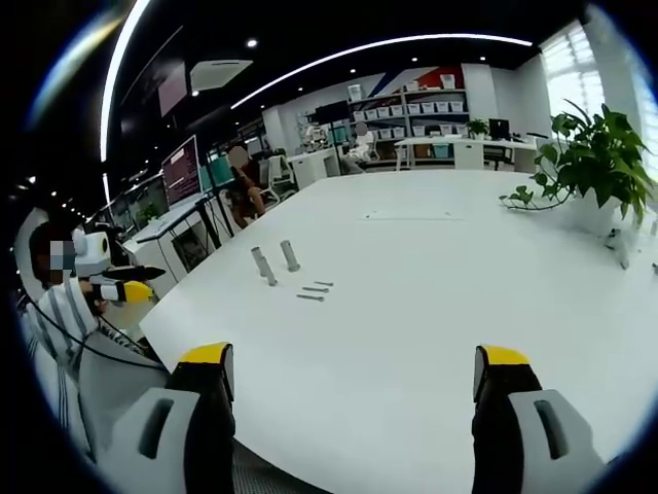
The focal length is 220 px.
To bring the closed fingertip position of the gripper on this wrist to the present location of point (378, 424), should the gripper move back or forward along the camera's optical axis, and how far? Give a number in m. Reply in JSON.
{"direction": "forward", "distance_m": 0.042}

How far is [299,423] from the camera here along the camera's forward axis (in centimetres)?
18.1

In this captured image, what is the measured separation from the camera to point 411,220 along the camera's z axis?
536 mm

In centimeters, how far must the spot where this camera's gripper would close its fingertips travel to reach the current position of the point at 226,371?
8.1

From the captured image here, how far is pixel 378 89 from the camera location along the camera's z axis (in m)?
4.338

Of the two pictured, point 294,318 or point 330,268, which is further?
point 330,268

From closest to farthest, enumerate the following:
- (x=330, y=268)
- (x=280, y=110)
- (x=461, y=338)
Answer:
(x=461, y=338) → (x=330, y=268) → (x=280, y=110)

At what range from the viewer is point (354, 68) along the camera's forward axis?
13.159ft

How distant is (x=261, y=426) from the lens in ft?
0.583

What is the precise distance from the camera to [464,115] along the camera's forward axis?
358.0 cm

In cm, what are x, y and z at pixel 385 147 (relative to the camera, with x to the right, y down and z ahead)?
(102.4, -255.5, 483.0)

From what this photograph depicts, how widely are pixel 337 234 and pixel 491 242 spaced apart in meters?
0.370

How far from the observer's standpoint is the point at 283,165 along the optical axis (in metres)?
3.347

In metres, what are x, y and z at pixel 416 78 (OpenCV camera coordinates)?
(1.763, -4.149, 3.759)

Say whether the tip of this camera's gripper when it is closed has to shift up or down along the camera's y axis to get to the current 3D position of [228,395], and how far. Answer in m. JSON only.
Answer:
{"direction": "down", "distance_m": 0.028}

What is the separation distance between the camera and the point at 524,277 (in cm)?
27.5

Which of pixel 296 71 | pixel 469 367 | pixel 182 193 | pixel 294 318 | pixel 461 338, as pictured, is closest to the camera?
pixel 469 367

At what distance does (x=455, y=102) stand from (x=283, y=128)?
4.668 meters

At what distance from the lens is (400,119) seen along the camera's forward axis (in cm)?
431.1

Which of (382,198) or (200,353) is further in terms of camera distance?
(382,198)

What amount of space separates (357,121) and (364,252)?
17.777 feet

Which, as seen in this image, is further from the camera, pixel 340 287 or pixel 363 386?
pixel 340 287

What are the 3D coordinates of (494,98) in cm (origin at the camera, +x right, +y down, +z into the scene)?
(337.4, -344.5, 304.0)

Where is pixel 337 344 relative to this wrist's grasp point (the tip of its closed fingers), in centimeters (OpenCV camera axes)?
(-1.1, 6.0, 14.7)

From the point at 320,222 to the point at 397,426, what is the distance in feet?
1.863

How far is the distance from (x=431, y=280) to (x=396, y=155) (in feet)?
17.009

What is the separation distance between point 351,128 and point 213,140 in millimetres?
4086
